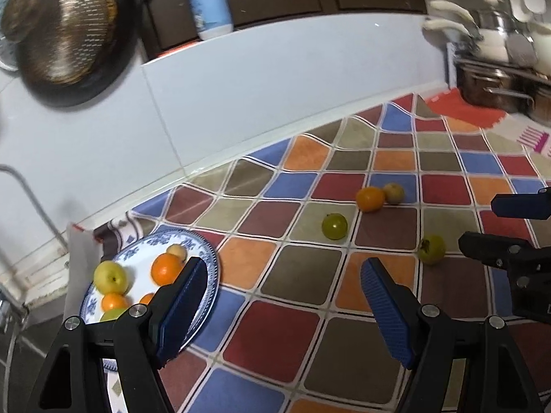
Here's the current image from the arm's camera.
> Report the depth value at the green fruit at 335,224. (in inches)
Approximately 10.2 inches
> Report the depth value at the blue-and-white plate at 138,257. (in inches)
Approximately 12.2 inches
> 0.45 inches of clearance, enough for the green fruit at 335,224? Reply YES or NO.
NO
